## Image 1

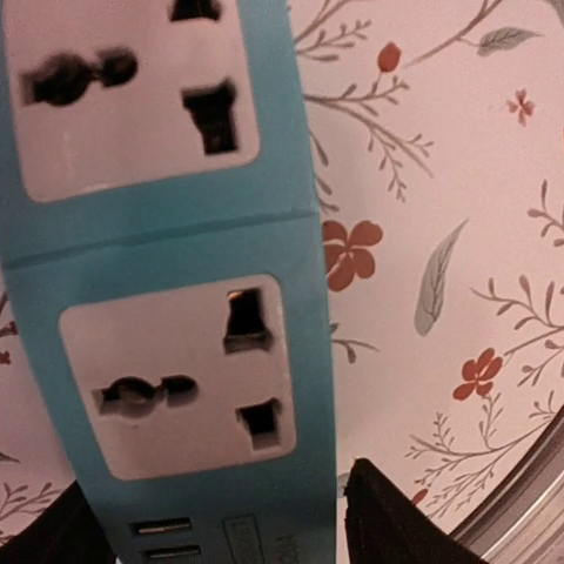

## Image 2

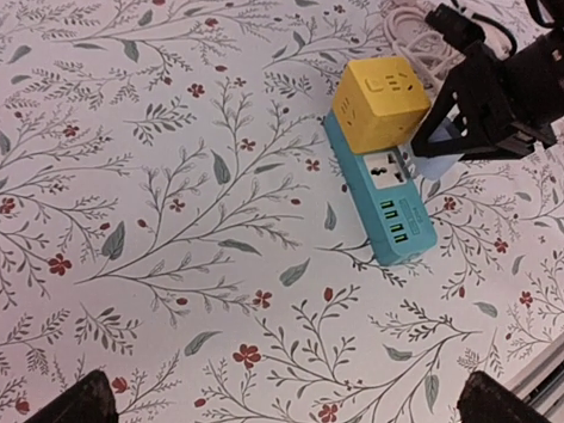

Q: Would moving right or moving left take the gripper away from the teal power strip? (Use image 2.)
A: left
